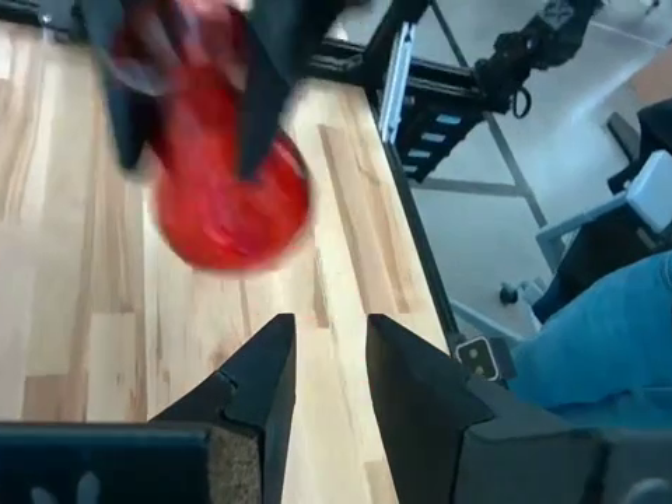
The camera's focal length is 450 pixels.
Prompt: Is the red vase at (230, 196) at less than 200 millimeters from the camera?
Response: yes

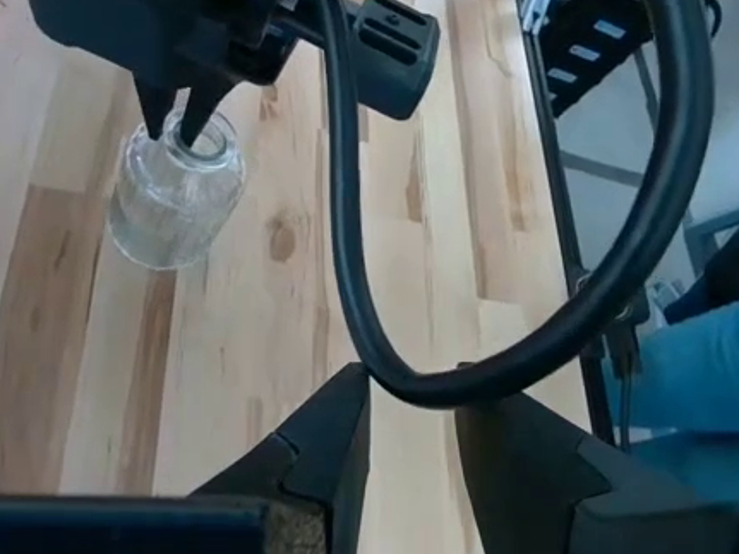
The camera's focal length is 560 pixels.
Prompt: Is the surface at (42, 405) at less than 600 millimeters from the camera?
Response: yes

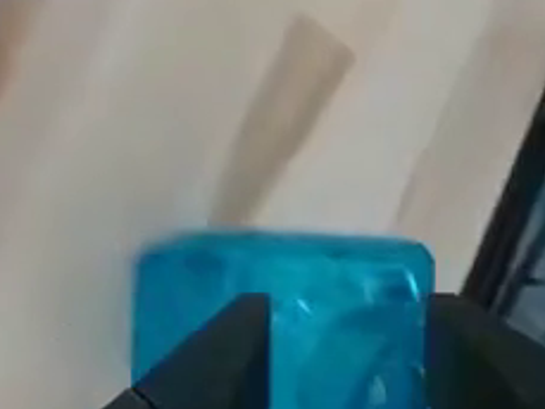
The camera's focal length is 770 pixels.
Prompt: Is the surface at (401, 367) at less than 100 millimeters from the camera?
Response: no

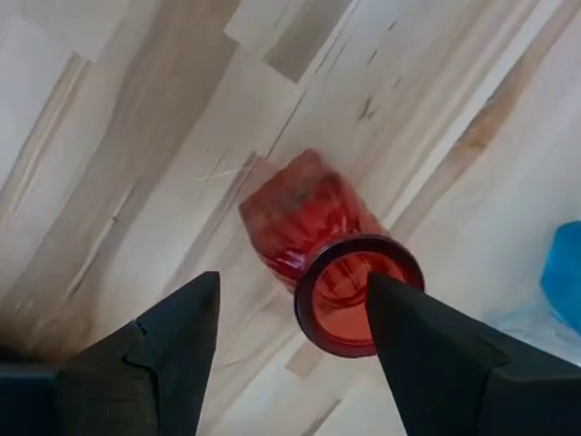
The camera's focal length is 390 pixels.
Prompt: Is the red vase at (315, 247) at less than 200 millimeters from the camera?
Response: yes

